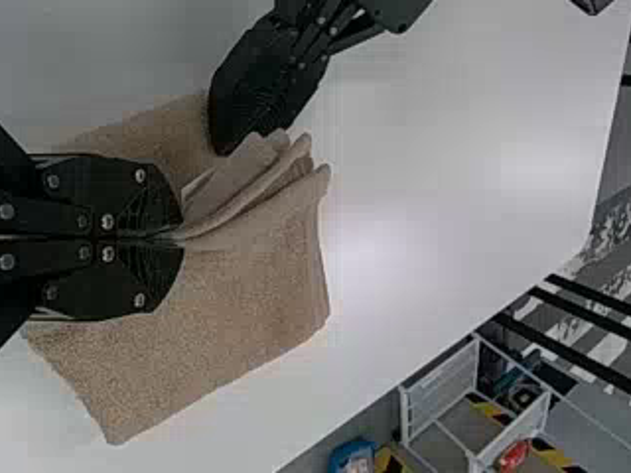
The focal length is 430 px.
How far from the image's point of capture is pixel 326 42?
25.9cm

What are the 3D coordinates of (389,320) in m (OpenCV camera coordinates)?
(0.086, 0.098, 0.498)

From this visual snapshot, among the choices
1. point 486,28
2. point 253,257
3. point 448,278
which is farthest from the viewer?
point 448,278

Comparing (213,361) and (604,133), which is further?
(604,133)

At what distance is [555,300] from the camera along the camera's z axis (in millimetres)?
2224

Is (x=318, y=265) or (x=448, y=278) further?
(x=448, y=278)

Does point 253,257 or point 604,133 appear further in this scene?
point 604,133

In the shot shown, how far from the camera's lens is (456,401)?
2305 mm

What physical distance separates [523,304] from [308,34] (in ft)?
8.683

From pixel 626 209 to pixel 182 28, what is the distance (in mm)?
3654

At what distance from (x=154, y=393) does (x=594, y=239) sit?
3.320 m

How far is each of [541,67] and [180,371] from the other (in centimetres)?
51.5

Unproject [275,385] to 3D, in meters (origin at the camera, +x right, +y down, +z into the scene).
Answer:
(-0.040, 0.149, 0.429)

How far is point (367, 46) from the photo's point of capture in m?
0.361

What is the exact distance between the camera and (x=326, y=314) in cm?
39.2

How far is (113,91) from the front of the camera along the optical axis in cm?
27.1

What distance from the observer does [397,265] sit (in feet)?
1.556

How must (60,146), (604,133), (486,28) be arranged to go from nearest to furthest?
1. (60,146)
2. (486,28)
3. (604,133)

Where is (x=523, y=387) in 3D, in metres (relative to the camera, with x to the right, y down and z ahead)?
(1.183, 0.859, 2.395)

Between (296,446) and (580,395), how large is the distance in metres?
2.440

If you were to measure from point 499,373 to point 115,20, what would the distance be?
2.749m

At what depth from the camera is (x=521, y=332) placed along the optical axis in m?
2.105

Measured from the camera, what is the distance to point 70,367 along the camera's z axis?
28.2 centimetres
